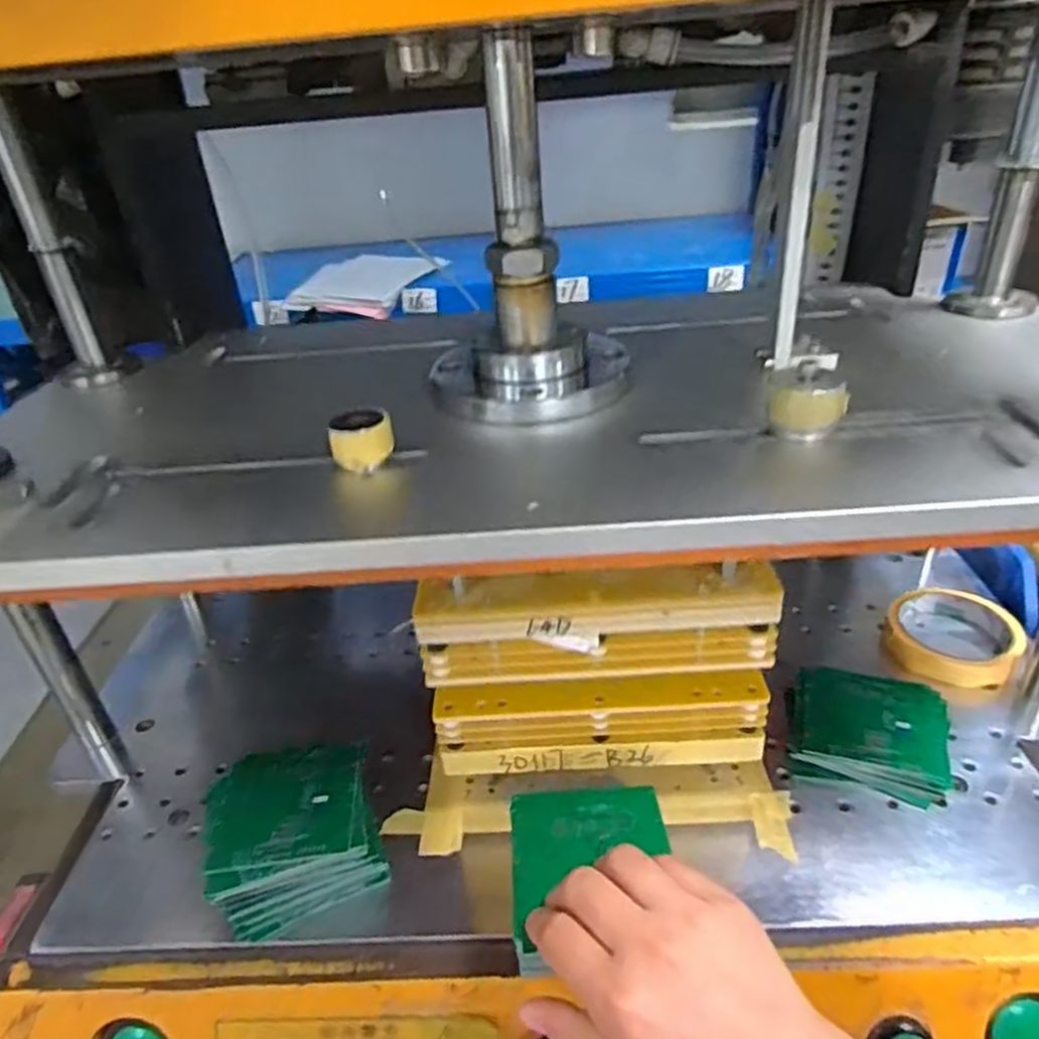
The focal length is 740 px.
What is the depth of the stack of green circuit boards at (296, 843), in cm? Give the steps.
Opposite edges: (272, 751), (272, 939)
Physical size: about 11.5 cm
Apparent size = 939 - 751 = 188 px
Distance from the camera = focal length * physical size / apparent size = 740 * 11.5 / 188 = 45.3 cm
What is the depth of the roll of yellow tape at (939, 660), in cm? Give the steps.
Opposite edges: (882, 638), (1027, 638)
Physical size: about 11.1 cm
Apparent size = 1027 - 882 = 145 px
Distance from the camera = focal length * physical size / apparent size = 740 * 11.1 / 145 = 56.6 cm
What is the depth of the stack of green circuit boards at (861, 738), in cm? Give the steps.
Opposite edges: (787, 737), (950, 737)
Physical size: about 10.9 cm
Apparent size = 950 - 787 = 163 px
Distance from the camera = focal length * physical size / apparent size = 740 * 10.9 / 163 = 49.5 cm
